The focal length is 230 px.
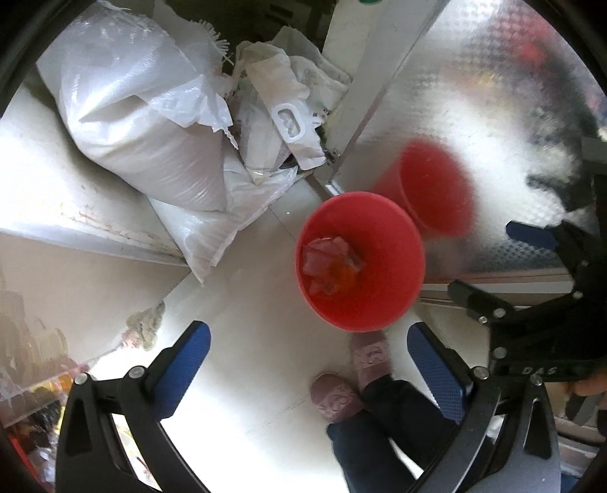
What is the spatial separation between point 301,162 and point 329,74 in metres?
0.195

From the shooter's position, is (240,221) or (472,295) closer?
(472,295)

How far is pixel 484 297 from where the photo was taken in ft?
0.351

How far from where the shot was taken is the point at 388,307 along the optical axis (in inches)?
15.00

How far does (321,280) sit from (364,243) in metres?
0.132

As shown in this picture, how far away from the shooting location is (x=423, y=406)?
0.361 m

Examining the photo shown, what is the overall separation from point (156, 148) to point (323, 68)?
0.776ft

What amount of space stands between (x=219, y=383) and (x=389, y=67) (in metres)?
0.724

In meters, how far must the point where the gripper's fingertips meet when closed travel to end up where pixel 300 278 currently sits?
0.189

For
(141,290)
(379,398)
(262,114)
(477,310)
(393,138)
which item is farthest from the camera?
(379,398)

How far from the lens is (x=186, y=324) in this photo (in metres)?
0.525

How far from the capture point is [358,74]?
21.4 cm

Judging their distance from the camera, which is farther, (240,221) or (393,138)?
(240,221)

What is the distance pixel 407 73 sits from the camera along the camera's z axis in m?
0.176

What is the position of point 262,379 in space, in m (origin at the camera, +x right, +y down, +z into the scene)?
(-0.116, 0.331, 0.543)

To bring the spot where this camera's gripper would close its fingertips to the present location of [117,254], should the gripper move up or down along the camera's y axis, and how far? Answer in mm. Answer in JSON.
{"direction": "up", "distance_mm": 34}

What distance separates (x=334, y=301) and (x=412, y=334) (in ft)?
1.387

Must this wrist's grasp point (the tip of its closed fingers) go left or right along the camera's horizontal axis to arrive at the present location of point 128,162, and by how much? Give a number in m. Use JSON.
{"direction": "left", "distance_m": 0.188}

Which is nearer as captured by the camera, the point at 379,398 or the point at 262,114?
the point at 262,114

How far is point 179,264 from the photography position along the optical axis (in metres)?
0.374

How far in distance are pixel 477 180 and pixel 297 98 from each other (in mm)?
272

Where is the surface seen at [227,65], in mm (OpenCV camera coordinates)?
(-106, -252, 221)

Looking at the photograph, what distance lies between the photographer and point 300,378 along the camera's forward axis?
55.8 cm

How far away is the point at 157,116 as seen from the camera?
155mm

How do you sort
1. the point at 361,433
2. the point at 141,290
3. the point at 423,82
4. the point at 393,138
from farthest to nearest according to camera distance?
the point at 361,433 → the point at 141,290 → the point at 393,138 → the point at 423,82

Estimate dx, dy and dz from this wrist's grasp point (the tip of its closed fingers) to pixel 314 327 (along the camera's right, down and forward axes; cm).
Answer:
(2.1, 15.4, 44.8)

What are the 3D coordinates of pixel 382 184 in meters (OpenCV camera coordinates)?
(0.131, -0.120, 0.372)
